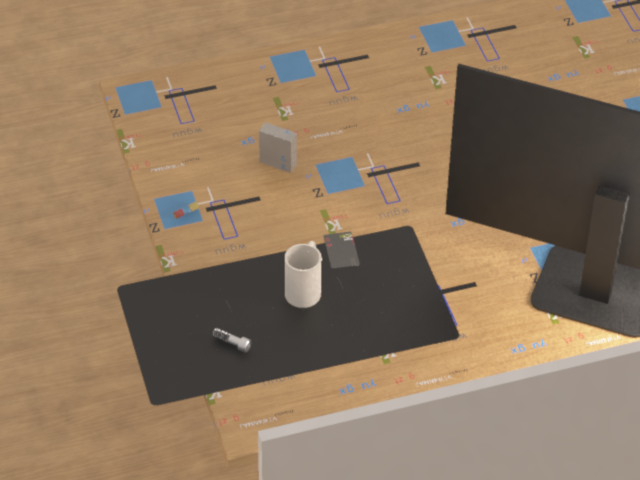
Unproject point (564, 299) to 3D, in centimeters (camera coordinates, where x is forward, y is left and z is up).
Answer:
(374.0, -44.9, -10.9)

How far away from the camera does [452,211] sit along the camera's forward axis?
12.306 ft

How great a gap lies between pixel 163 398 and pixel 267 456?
1.818ft

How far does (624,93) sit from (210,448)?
1212 millimetres

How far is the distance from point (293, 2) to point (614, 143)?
2180 millimetres

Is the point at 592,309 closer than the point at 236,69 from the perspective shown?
Yes

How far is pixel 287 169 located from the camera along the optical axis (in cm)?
396.0

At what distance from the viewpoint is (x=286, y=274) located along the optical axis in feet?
12.117

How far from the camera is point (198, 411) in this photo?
15.052ft

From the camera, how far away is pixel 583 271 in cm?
369.5

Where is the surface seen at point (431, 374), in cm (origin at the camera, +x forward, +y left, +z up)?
(363.1, -19.9, -24.0)

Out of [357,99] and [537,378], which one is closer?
[537,378]

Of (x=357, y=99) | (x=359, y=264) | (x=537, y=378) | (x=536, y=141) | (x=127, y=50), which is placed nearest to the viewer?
(x=537, y=378)

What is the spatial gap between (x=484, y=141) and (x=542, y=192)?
0.143 meters

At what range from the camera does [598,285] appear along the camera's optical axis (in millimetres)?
3707

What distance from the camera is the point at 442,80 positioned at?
414.5 cm

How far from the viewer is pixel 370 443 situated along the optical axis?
312.8 centimetres
